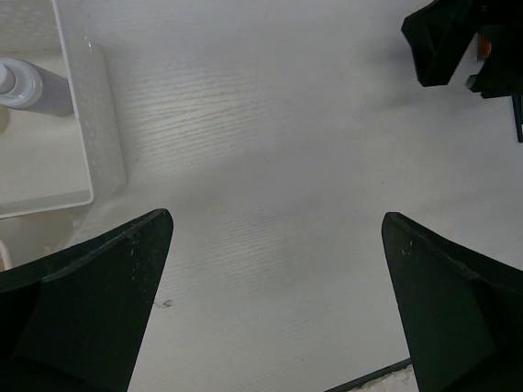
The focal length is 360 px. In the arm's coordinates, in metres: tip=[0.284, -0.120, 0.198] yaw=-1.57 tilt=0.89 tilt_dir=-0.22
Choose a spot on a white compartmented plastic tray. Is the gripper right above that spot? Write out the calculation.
White compartmented plastic tray: at (101, 126)
Spot straight below the gripper: (231, 191)
Error right in the image ≈ -0.095 m
Error up in the image ≈ 0.050 m
Image right, in the arm's axes = (cos(yaw), sin(yaw)) = (cos(-1.57), sin(-1.57)) = (0.001, -1.000)
Image up, in the arm's axes = (-sin(yaw), cos(yaw)) = (1.000, 0.001)
Move = error right × image right + error up × image up = -0.095 × (0.001, -1.000) + 0.050 × (1.000, 0.001) = (0.050, 0.095) m
Goal = tip + move = (0.284, -0.120) + (0.050, 0.095) = (0.334, -0.025) m
Length of the move = √(0.050² + 0.095²) = 0.107 m
Lined up (within 0.02 m)? 0.107 ≥ 0.02, so no
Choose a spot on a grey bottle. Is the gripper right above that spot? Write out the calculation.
Grey bottle: at (32, 89)
Spot straight below the gripper: (231, 191)
Error right in the image ≈ -0.124 m
Error up in the image ≈ 0.066 m
Image right, in the arm's axes = (cos(yaw), sin(yaw)) = (cos(-1.57), sin(-1.57)) = (0.001, -1.000)
Image up, in the arm's axes = (-sin(yaw), cos(yaw)) = (1.000, 0.001)
Move = error right × image right + error up × image up = -0.124 × (0.001, -1.000) + 0.066 × (1.000, 0.001) = (0.066, 0.124) m
Goal = tip + move = (0.284, -0.120) + (0.066, 0.124) = (0.350, 0.004) m
Length of the move = √(0.066² + 0.124²) = 0.140 m
Lined up (within 0.02 m)? 0.140 ≥ 0.02, so no
